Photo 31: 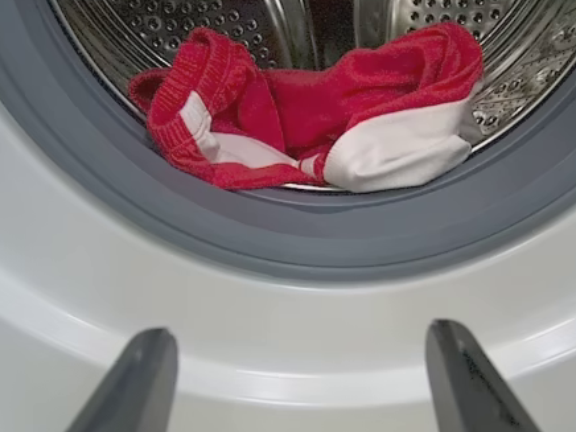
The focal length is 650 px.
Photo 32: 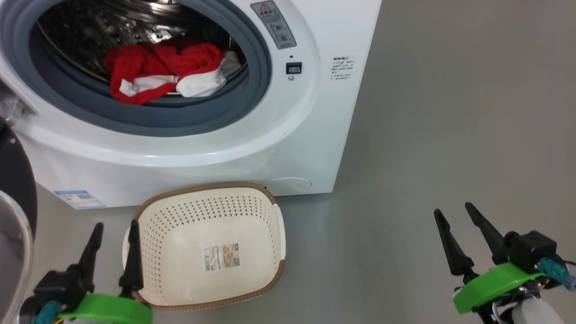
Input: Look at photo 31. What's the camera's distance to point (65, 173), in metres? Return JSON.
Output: {"answer_m": 0.294}
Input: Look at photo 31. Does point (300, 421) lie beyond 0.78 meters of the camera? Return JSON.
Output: {"answer": false}
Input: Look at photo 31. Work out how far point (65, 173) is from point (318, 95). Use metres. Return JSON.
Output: {"answer_m": 0.155}
